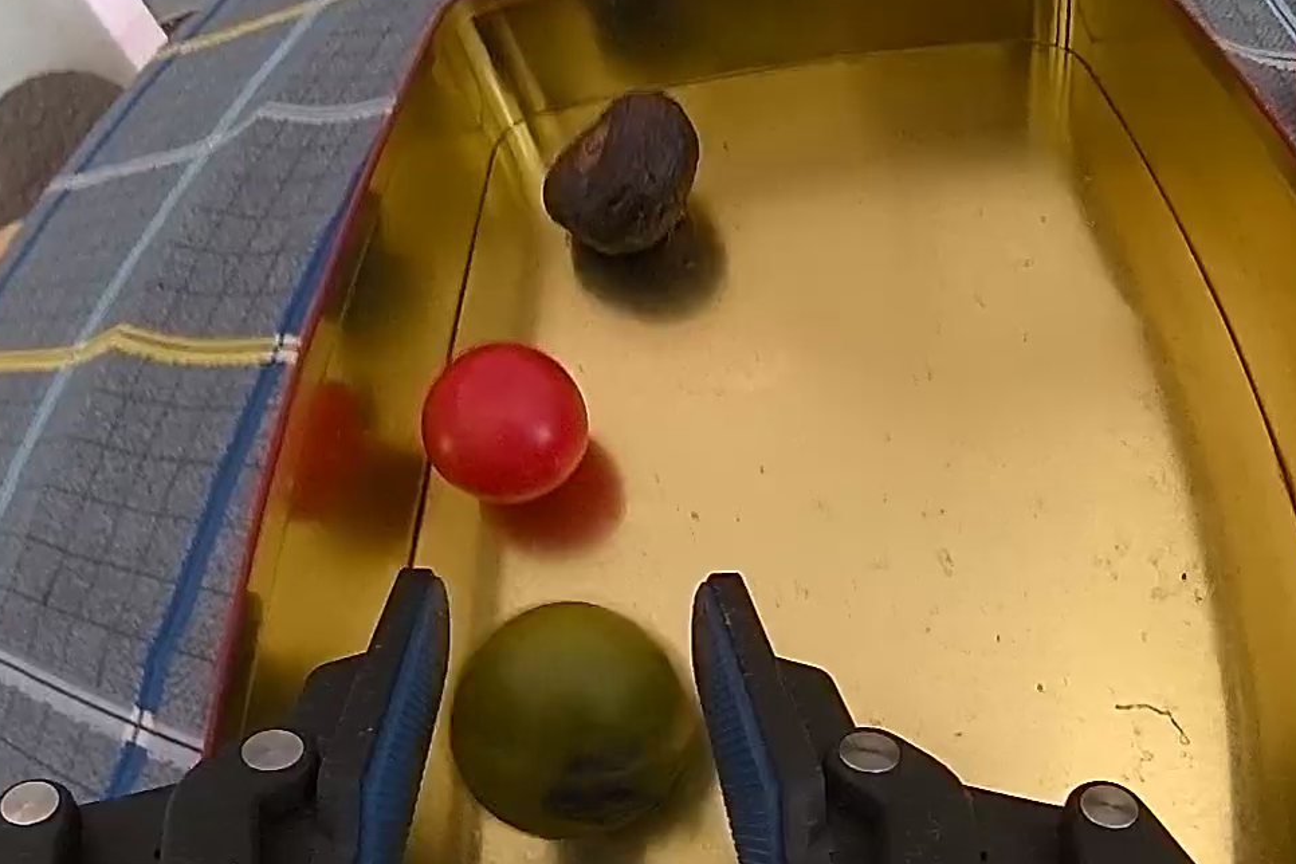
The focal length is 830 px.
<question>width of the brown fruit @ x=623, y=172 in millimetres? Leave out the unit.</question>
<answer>38</answer>
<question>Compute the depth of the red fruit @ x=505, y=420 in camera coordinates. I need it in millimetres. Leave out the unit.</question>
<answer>146</answer>
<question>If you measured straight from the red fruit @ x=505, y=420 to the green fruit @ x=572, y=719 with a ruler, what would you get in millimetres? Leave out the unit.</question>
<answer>60</answer>
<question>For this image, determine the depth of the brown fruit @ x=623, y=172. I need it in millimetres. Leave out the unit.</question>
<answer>178</answer>
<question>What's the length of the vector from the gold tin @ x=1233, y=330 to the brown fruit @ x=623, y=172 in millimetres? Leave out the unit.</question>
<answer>138</answer>
